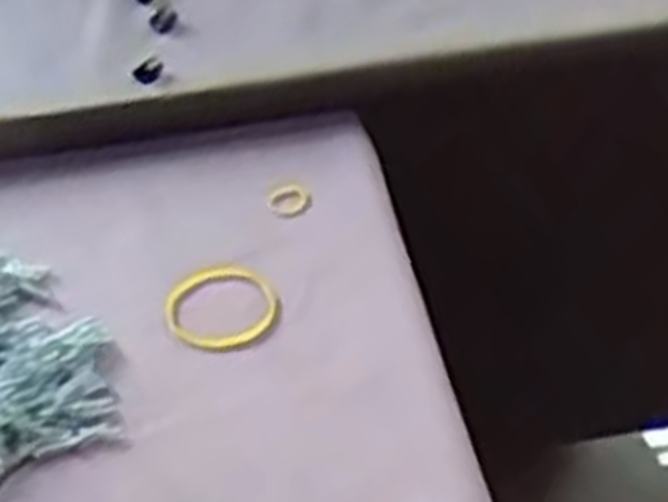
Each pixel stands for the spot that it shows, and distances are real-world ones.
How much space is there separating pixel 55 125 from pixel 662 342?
45.6 cm

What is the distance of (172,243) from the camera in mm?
561

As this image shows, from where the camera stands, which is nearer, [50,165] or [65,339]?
[65,339]

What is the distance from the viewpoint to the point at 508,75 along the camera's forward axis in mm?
709

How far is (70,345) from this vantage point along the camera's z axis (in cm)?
49.2

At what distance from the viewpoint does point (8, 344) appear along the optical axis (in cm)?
49.2

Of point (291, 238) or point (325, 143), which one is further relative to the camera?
point (325, 143)

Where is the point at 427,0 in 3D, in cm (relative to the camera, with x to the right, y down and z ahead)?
(5.2, -13.7, 70.9)

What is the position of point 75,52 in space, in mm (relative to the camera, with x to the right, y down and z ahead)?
(-144, -109, 714)

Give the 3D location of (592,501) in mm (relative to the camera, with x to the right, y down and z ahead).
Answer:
(220, 212, 1057)

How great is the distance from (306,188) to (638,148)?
0.300 m

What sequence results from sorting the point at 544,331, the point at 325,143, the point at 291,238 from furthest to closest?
the point at 544,331, the point at 325,143, the point at 291,238

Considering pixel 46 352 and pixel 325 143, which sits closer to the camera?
pixel 46 352

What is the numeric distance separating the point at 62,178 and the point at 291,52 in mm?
136

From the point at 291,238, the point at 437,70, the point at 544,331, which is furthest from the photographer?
the point at 544,331

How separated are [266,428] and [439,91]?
28.1 centimetres

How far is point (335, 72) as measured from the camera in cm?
65.2

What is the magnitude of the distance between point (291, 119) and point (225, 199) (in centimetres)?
6.9

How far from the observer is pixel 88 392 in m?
0.473

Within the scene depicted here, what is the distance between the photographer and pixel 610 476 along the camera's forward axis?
1065 mm

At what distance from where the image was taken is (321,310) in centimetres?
51.1

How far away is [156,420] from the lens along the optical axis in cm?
46.3

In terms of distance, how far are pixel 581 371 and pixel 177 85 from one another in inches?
14.31
